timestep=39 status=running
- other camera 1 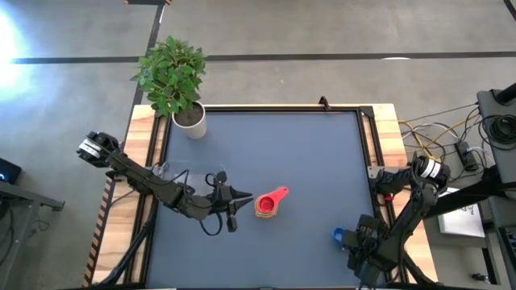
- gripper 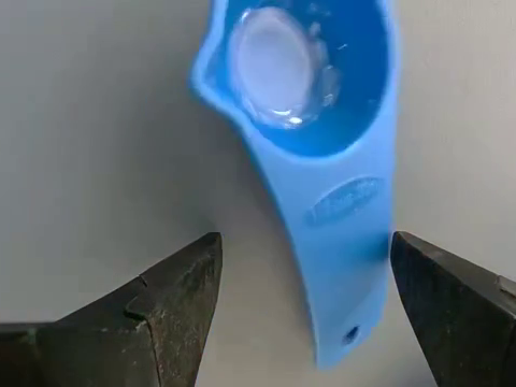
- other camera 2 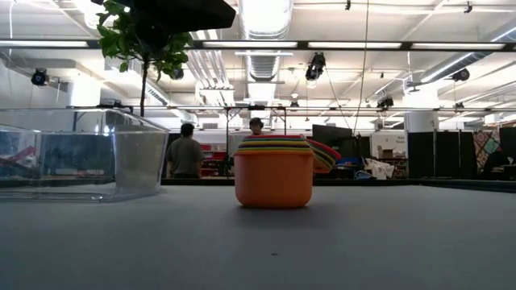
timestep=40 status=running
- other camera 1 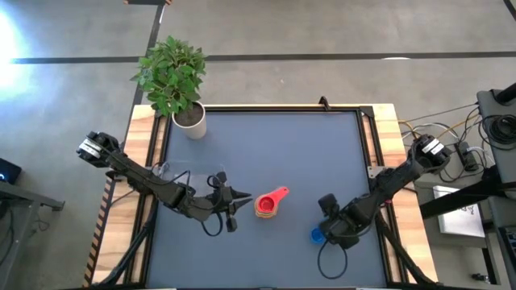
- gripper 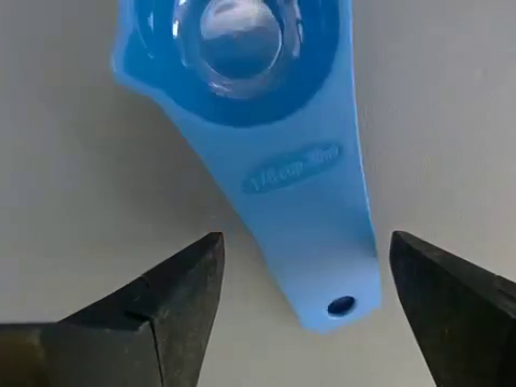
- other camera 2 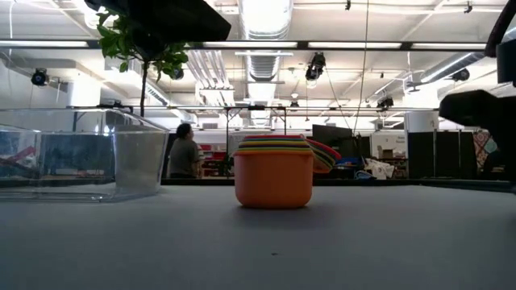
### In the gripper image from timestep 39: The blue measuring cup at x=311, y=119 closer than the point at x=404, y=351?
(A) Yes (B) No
(A) Yes

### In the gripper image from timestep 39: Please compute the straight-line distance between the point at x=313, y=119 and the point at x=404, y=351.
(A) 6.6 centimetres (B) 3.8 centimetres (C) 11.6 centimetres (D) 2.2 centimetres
(C) 11.6 centimetres

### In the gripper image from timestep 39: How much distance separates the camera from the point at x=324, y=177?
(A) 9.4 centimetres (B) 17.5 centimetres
(A) 9.4 centimetres

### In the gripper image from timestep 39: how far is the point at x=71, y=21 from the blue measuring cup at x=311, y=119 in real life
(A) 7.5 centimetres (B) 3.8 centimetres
(A) 7.5 centimetres

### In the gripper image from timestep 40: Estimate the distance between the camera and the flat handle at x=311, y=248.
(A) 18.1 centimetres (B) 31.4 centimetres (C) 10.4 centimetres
(C) 10.4 centimetres

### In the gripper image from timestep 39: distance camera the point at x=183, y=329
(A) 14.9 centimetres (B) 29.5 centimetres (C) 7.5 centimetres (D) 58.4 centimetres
(C) 7.5 centimetres

